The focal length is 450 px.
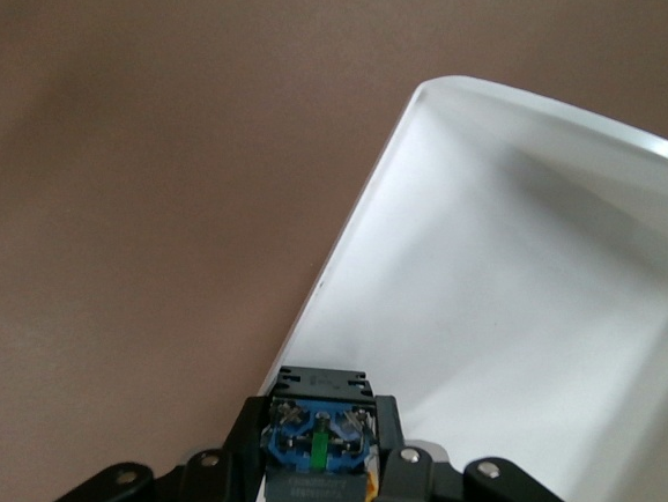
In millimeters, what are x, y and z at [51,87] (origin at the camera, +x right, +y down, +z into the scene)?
(-215, -124, 346)

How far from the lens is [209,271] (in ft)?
1.227

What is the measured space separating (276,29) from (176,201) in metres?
0.158

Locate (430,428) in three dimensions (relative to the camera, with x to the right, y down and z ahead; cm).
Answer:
(3.8, 7.0, 17.3)

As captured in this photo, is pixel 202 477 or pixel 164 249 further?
pixel 164 249

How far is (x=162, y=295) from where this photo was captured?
14.69 inches

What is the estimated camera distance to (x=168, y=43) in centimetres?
34.8

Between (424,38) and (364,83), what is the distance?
0.062m

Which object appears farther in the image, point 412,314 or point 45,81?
point 45,81

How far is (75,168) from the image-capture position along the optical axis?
0.355 m

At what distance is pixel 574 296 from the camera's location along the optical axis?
0.174 meters

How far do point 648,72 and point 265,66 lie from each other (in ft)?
1.088

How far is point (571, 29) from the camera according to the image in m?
0.371

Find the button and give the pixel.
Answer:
(318, 440)

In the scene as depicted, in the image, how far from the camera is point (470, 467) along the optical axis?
108 millimetres

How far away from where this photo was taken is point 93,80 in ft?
1.140

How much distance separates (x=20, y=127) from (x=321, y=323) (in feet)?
1.058

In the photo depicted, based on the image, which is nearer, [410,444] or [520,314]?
[410,444]
